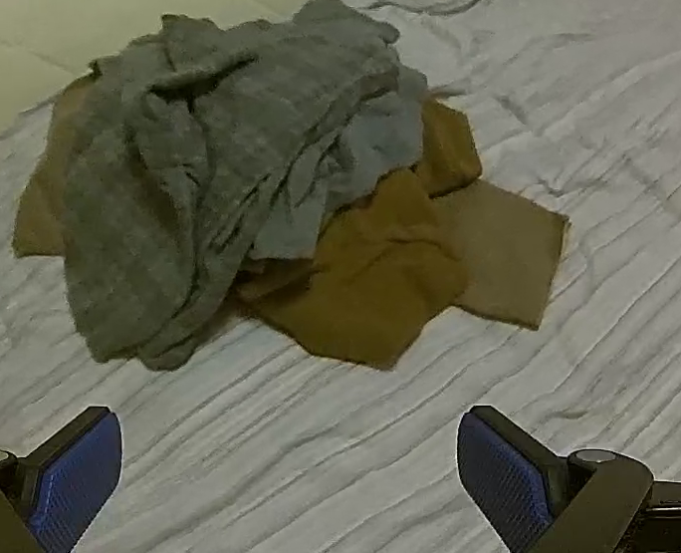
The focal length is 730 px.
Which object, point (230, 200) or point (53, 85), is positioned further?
point (53, 85)

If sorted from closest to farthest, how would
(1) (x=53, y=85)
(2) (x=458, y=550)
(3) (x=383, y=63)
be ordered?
(2) (x=458, y=550), (3) (x=383, y=63), (1) (x=53, y=85)

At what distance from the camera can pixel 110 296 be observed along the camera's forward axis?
545 millimetres

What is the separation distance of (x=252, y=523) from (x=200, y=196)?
228 millimetres

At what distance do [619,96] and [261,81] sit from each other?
0.421 meters

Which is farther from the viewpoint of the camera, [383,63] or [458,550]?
[383,63]

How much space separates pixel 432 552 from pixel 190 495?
6.74 inches

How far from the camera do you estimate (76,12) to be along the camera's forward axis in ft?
2.539

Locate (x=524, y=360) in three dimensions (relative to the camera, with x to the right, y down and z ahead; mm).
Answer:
(141, 64, 557)

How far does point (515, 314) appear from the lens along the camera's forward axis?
586 millimetres

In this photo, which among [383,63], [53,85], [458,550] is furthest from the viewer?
[53,85]

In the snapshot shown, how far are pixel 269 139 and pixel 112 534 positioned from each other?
0.300m

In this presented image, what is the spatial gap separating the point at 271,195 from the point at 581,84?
1.439 feet

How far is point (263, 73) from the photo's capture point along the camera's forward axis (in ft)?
1.780

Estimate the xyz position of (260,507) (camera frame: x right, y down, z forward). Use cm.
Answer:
(-5.3, 15.9, 49.5)

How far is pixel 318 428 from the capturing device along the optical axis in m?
0.527

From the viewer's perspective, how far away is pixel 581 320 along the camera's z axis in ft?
1.878

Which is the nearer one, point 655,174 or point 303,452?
point 303,452

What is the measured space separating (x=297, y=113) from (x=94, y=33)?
1.301ft

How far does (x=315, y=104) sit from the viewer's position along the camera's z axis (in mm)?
530

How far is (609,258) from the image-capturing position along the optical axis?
0.610m

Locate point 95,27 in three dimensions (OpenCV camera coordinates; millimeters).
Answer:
(-277, -284, 785)

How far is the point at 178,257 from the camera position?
521mm
